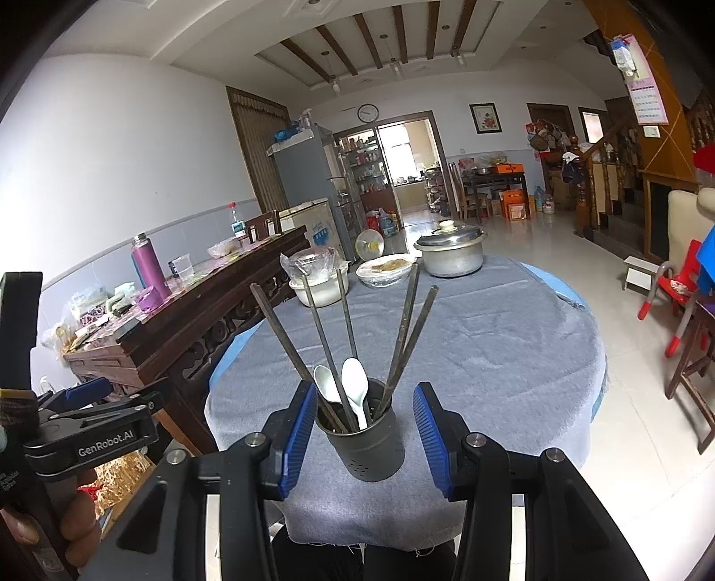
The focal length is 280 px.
The spot at (435, 355) and the spot at (544, 183): distance? (in centimeters) about 517.7 cm
How far is the spot at (415, 492) away from the spot at (370, 516)? (in centimeters) about 5.6 cm
Give the range difference of the spot at (506, 157) relative to the spot at (370, 516). (in centimeters) about 347.9 cm
What's the 3D distance the spot at (461, 159) to the spot at (506, 467)? (in centimeters) about 500.0 cm
What's the distance to the spot at (461, 159) from the camera position? (in centimeters) about 392.4 cm
